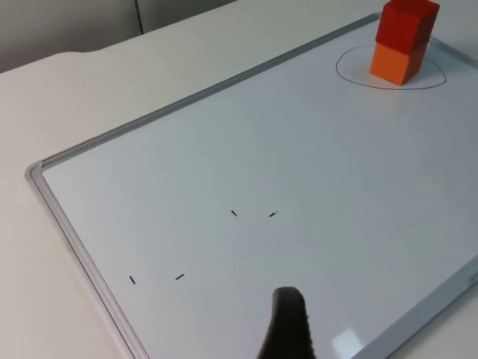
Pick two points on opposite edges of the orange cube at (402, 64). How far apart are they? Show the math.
Physical size ≈ 6.4 cm
Edges: (371, 64), (420, 64)
Apparent size = 420 - 371 = 49 px
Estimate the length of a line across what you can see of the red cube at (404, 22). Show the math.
Physical size ≈ 6.5 cm
Edges: (381, 15), (431, 31)
Apparent size = √((431 - 381)² + (31 - 15)²) = 52 px
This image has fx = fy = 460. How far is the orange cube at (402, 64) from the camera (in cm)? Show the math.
Distance = focal length · physical size / apparent size = 460 · 6.4 / 49 = 60.1 cm
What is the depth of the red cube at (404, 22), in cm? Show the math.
Distance = focal length · physical size / apparent size = 460 · 6.5 / 52 = 57.5 cm
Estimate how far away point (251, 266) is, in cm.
44.4
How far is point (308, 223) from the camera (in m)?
0.48
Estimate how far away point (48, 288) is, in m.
0.44
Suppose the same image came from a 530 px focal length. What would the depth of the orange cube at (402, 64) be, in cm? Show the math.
Distance = focal length · physical size / apparent size = 530 · 6.4 / 49 = 69.2 cm
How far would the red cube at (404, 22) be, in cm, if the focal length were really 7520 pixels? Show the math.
Distance = focal length · physical size / apparent size = 7520 · 6.5 / 52 = 940.0 cm
